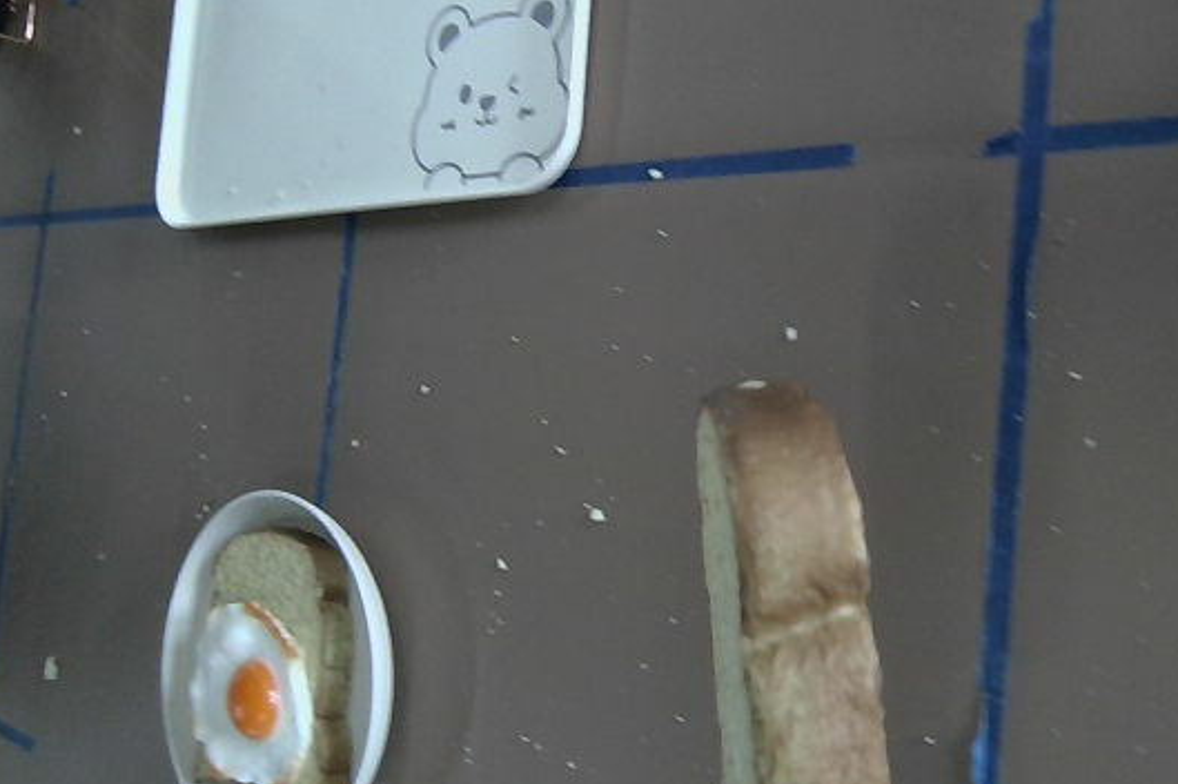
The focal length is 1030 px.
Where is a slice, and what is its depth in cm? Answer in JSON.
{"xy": [782, 522], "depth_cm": 13.3}
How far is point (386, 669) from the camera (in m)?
0.53
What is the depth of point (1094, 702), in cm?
34.7
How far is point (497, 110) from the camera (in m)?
0.54
